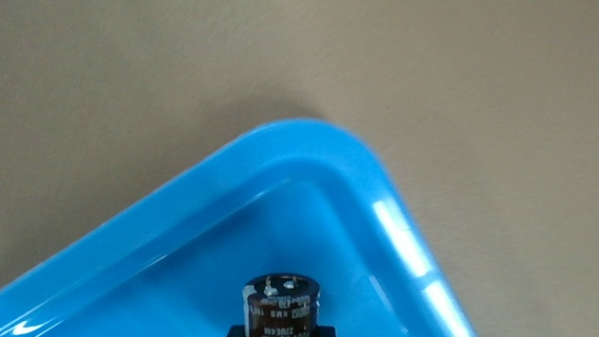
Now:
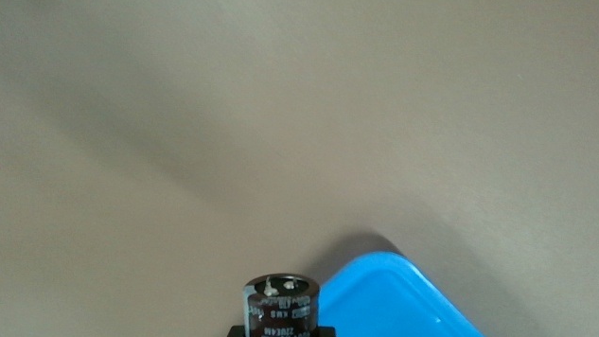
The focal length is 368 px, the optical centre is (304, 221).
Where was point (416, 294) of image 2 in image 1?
[370, 258]
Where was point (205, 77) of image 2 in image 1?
out of view
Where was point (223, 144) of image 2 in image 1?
out of view
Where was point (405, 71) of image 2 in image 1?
out of view
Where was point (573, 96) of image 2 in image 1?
out of view
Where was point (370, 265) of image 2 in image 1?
[287, 144]
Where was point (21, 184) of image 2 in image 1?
out of view
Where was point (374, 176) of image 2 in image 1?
out of view
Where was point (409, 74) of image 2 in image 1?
out of view
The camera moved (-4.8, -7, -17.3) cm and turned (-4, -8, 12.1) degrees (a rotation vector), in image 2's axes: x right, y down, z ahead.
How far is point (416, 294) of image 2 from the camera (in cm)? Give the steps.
Match in image 1: (370, 258)
Lens distortion: small
Corrected for the turn = (370, 258) rotated by (4, 8, -12.1) degrees = (428, 213)
Shift in y = 213 - 294 = -81 px
Pixels from centre = 213 - 221 = -8 px
Depth = (focal length * move down - pixels from centre * move ahead) / shift = (368 * (-7) - (-8) * (-17.3)) / (-81) = (-2576 - 138.4) / (-81) = -2714.4 / (-81) = 33.5 cm
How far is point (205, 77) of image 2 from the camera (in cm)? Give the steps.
Match in image 1: out of view, so can't triangulate
Estimated depth: about 29.3 cm
